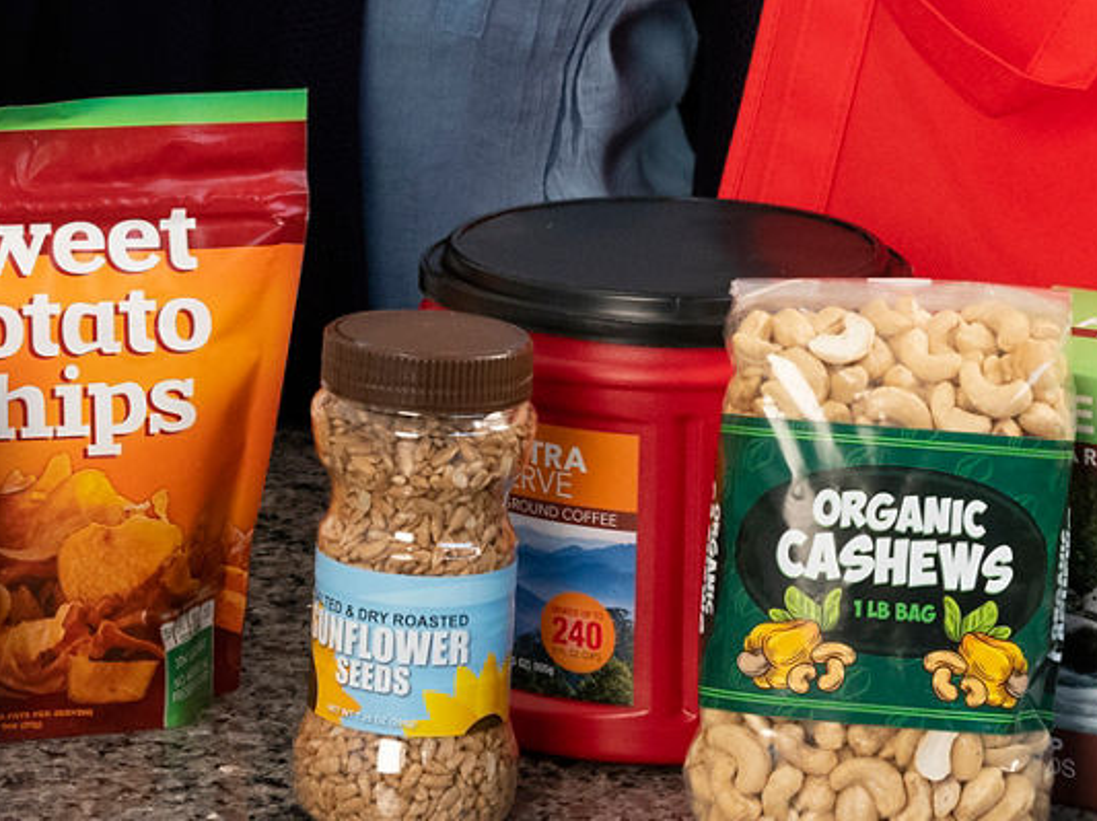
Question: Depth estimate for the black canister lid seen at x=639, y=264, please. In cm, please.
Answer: 161.2 cm

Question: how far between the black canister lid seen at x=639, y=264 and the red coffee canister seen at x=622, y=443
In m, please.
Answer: 0.073 m

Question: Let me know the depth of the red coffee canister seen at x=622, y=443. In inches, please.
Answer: 61.8 in

